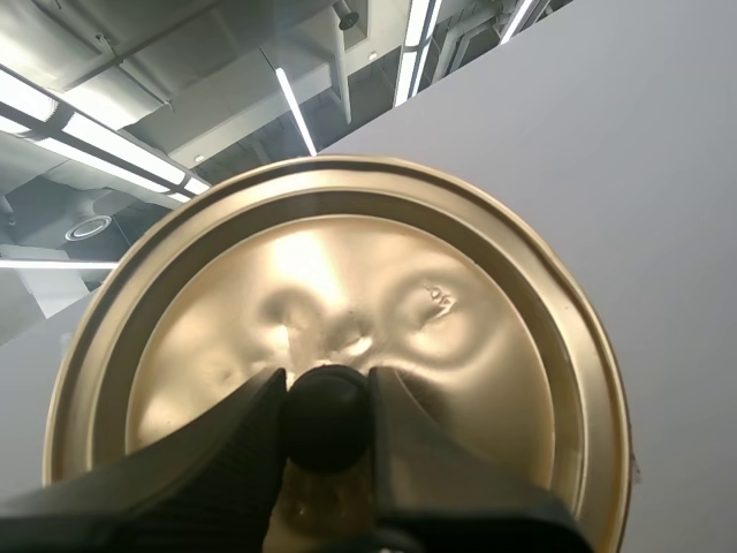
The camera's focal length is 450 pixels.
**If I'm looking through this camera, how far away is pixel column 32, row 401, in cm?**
41.4

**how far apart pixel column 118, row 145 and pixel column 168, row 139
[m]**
1.232

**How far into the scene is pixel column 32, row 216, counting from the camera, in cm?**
234.3

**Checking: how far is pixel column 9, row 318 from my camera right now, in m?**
2.020

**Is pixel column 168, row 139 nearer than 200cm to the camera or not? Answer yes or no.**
No.

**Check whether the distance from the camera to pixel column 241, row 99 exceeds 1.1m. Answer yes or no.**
Yes.

